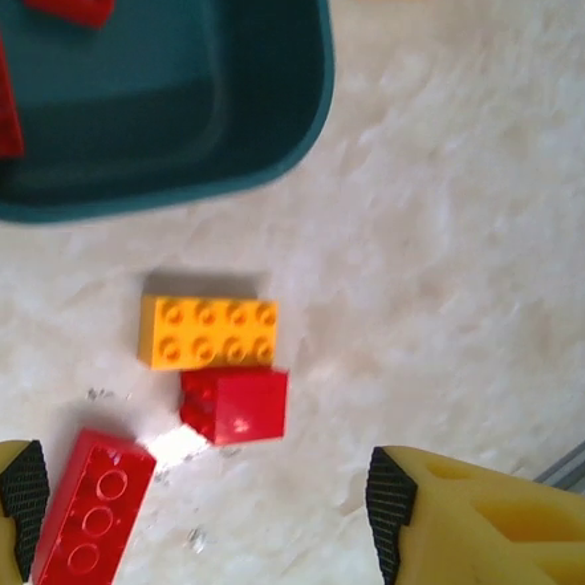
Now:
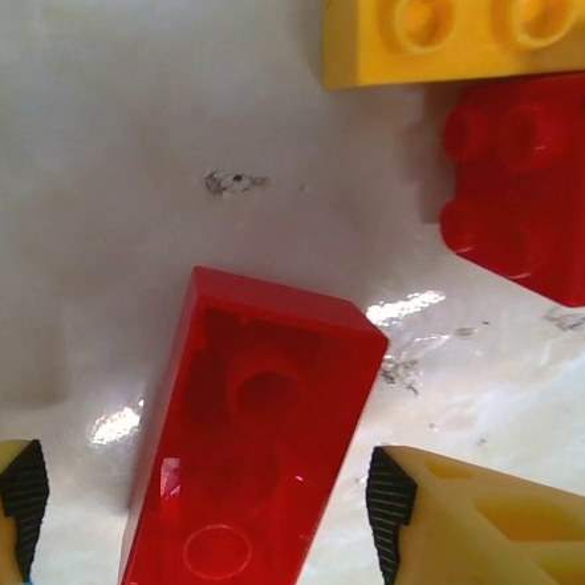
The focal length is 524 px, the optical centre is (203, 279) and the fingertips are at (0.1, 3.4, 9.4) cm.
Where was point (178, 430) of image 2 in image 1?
[76, 498]
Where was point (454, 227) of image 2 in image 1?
[183, 415]
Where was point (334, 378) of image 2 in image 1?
[137, 476]
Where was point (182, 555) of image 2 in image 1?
[69, 559]
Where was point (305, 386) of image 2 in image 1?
[125, 480]
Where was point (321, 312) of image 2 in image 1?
[133, 450]
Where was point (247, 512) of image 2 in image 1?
[98, 537]
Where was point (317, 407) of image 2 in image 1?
[129, 488]
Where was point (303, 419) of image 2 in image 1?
[123, 494]
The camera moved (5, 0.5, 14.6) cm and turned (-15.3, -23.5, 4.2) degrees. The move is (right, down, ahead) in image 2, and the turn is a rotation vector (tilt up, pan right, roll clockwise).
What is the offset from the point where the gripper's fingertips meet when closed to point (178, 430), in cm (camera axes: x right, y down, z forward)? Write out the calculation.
Match in image 1: (76, 498)
Lens distortion: small
Corrected for the turn = (76, 498) rotated by (15.3, 23.5, -4.2) degrees = (307, 345)
Parallax in x = 307 - 178 = 129 px
Pixels from centre = 307 - 203 = 104 px
Depth = (focal length · move right - pixels from centre · move ahead) / parallax = (524 · 5 - 104 · 14.6) / 129 = (2620 - 1518.4) / 129 = 1101.6 / 129 = 8.5 cm
Right of the camera = (x - centre x) · depth / focal length = (178 - 203) · 8.5 / 524 = -0.4 cm
Down from the camera = (y - centre y) · depth / focal length = (430 - 279) · 8.5 / 524 = 2.4 cm
From the fingertips = (right, down, depth) - fingertips = (-0.4, 2.4, 8.5) - (0.1, 3.4, 9.4) = (-0.5, -1.0, -0.9) cm
Would closing now pinch that exact spot? maybe
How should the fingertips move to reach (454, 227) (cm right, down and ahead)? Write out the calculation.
Match in image 1: (183, 415)
Lens distortion: small
Corrected for the turn = (183, 415) rotated by (15.3, 23.5, -4.2) degrees = (411, 268)
Parallax in x = 411 - 454 = -43 px
Pixels from centre = 411 - 203 = 208 px
Depth = (focal length · move right - pixels from centre · move ahead) / parallax = (524 · 5 - 208 · 14.6) / (-43) = (2620 - 3036.8) / (-43) = -416.8 / (-43) = 9.7 cm
Right of the camera = (x - centre x) · depth / focal length = (454 - 203) · 9.7 / 524 = 4.6 cm
Down from the camera = (y - centre y) · depth / focal length = (227 - 279) · 9.7 / 524 = -1.0 cm
From the fingertips = (right, down, depth) - fingertips = (4.6, -1.0, 9.7) - (0.1, 3.4, 9.4) = (4.5, -4.4, 0.3) cm
Would closing now pinch that exact spot? no
